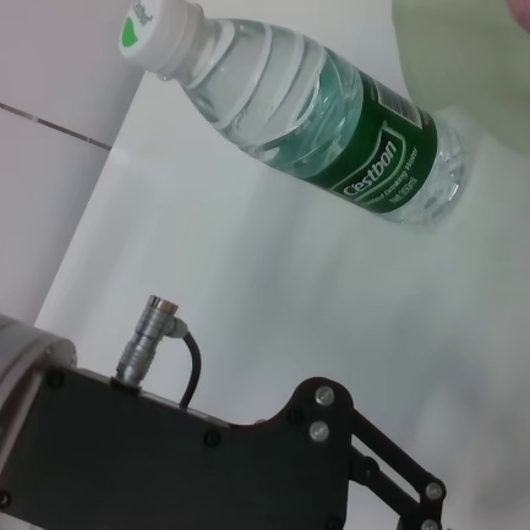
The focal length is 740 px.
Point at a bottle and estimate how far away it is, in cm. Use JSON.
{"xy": [273, 89], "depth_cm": 31.1}
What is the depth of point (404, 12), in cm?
37.2
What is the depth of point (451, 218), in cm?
38.4
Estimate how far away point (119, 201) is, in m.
0.685
